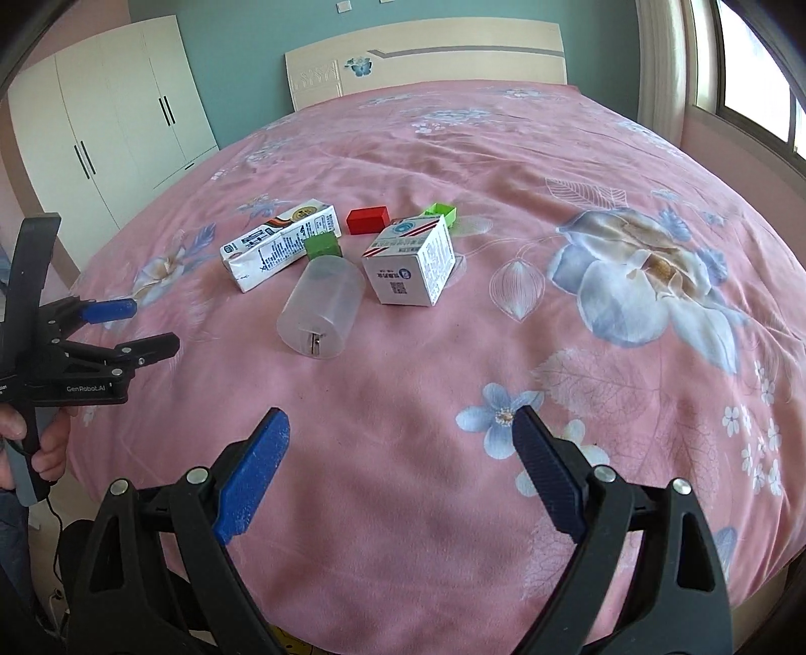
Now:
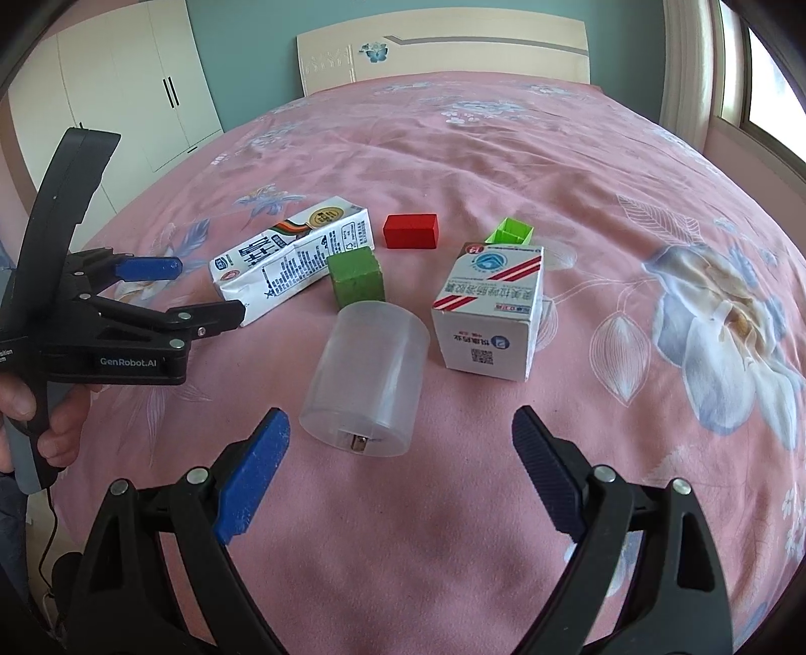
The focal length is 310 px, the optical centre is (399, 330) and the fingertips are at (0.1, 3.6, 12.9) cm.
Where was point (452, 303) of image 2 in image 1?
[373, 252]
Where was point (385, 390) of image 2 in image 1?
[328, 303]
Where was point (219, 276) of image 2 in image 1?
[227, 256]
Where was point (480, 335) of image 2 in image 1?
[392, 270]
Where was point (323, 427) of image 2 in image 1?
[291, 332]
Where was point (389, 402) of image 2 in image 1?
[329, 309]
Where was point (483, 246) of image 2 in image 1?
[403, 219]
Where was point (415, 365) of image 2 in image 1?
[352, 294]
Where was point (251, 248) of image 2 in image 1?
[250, 238]
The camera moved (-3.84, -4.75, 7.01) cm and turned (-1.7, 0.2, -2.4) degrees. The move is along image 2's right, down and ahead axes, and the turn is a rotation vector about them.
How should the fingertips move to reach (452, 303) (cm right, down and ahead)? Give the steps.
In image 1: (373, 252)
Lens distortion: small
Corrected for the turn = (373, 252) rotated by (1.7, -0.2, 2.4) degrees = (375, 241)
Shift in x = 375 − 452 = -77 px
Pixels from centre = 375 − 399 = -24 px
Depth = (focal length × move right − pixels from centre × move ahead) ÷ shift = (310 × (-3.84) − (-24) × 7.01) ÷ (-77) = (-1190.4 − (-168.24)) ÷ (-77) = -1022.16 ÷ (-77) = 13.3 cm
Right of the camera = (x − centre x) × depth ÷ focal length = (452 − 399) × 13.3 ÷ 310 = 2.3 cm
Down from the camera = (y − centre y) × depth ÷ focal length = (303 − 330) × 13.3 ÷ 310 = -1.2 cm
Offset = (right, down, depth) − fingertips = (2.3, -1.2, 13.3) − (0.1, 3.6, 12.9) = (2.2, -4.8, 0.4) cm
Between the fingers? no
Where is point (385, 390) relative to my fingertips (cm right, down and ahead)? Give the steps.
In image 1: (328, 303)
Lens distortion: small
Corrected for the turn = (328, 303) rotated by (1.7, -0.2, 2.4) degrees = (328, 291)
Shift in y = 291 − 390 = -99 px
Pixels from centre = 291 − 330 = -39 px
Depth = (focal length × move down − pixels from centre × move ahead) ÷ shift = (310 × (-4.75) − (-39) × 7.01) ÷ (-99) = (-1472.5 − (-273.39)) ÷ (-99) = -1199.11 ÷ (-99) = 12.1 cm
Right of the camera = (x − centre x) × depth ÷ focal length = (385 − 399) × 12.1 ÷ 310 = -0.5 cm
Down from the camera = (y − centre y) × depth ÷ focal length = (390 − 330) × 12.1 ÷ 310 = 2.3 cm
Offset = (right, down, depth) − fingertips = (-0.5, 2.3, 12.1) − (0.1, 3.6, 12.9) = (-0.6, -1.3, -0.8) cm
Between the fingers? maybe
